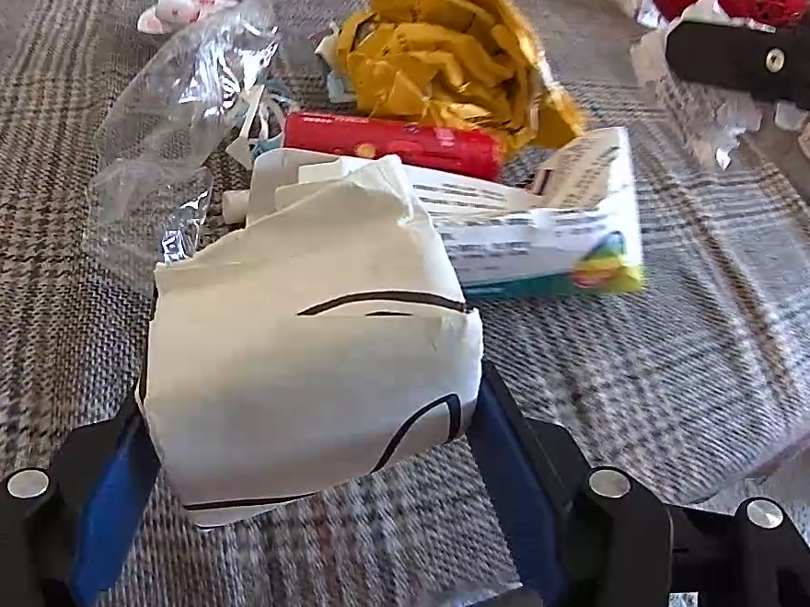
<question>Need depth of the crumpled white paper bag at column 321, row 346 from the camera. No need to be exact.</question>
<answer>around 9 cm</answer>
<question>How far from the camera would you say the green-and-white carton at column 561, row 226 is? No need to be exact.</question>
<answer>around 19 cm</answer>
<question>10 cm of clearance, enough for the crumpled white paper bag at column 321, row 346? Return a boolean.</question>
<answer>true</answer>
